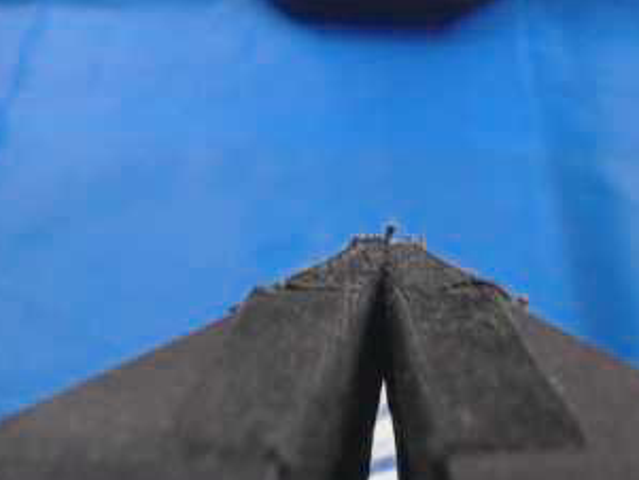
The range from the camera to the surface at (253,96) is 73.5 cm.
The depth offset of the surface at (393,18) relative to the surface at (130,398) is 68.0 cm.
The distance separating the surface at (190,52) and the surface at (393,18) is roughly 12.0 cm.
